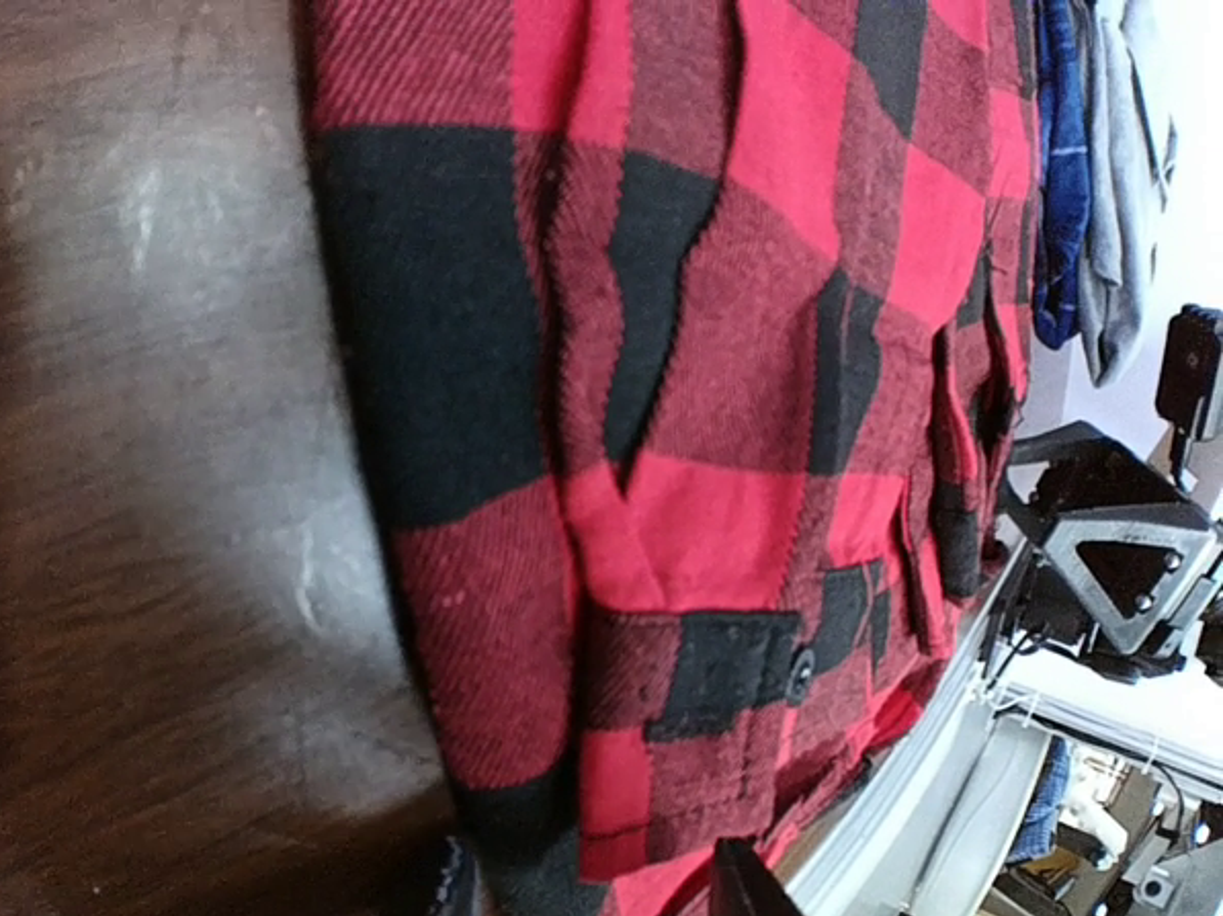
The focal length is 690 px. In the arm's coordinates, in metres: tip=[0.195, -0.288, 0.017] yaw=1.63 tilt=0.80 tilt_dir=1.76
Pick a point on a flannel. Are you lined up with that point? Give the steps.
Flannel: at (683, 265)
Spot straight below the gripper: (592, 870)
Gap right in the image: about 0.019 m
Gap up in the image: about 0.083 m
Image right, in the arm's axes = (cos(yaw), sin(yaw)) = (cos(1.63), sin(1.63)) = (-0.059, 0.998)
Image up, in the arm's axes = (-sin(yaw), cos(yaw)) = (-0.998, -0.059)
Move = gap right * image right + gap up * image up = 0.019 * (-0.059, 0.998) + 0.083 * (-0.998, -0.059) = (-0.084, 0.014) m
Target = tip + move = (0.195, -0.288) + (-0.084, 0.014) = (0.111, -0.274) m
Length of the move = sqrt((-0.084)^2 + 0.014^2) = 0.085 m
Lined up (within 0.02 m)? 0.085 >= 0.02, so no
